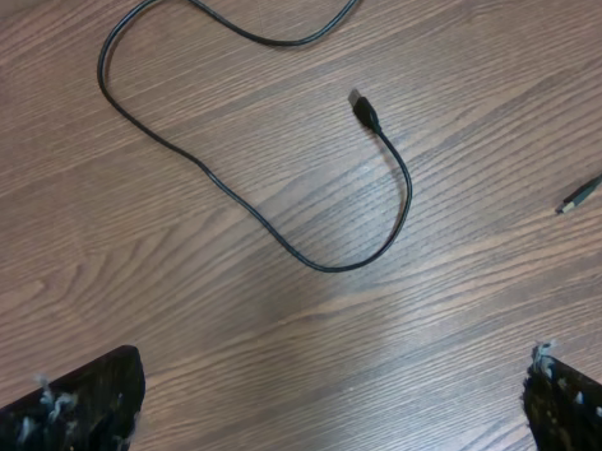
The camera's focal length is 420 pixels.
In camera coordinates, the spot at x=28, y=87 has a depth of 43.0 cm.
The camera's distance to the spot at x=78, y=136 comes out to 42.2 cm.
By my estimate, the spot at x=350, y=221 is 39.1 cm from the camera.
